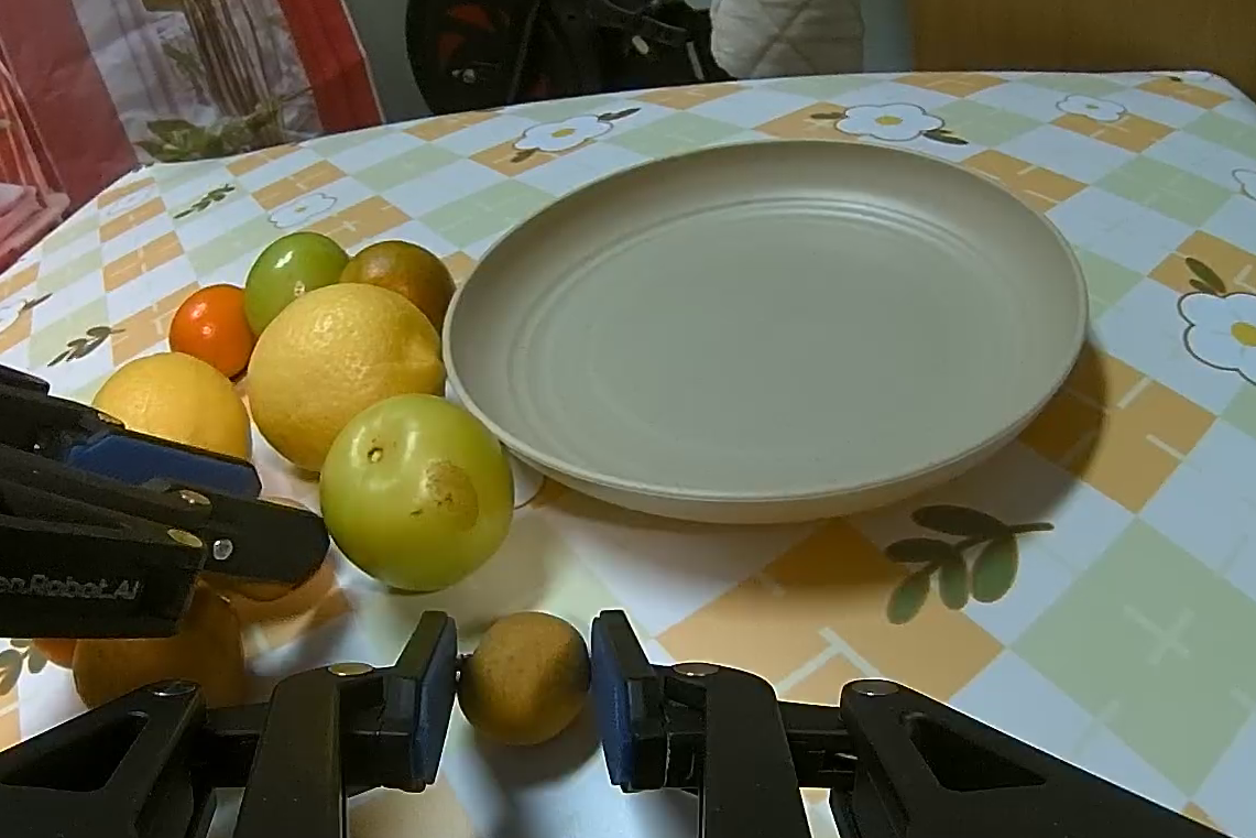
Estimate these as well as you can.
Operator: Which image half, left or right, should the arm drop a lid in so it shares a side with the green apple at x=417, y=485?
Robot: left
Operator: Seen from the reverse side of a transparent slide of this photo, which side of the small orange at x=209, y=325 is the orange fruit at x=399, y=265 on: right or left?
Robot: left
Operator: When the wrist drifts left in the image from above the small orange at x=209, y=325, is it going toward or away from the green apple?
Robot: away from
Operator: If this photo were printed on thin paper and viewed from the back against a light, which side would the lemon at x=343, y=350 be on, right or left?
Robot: right
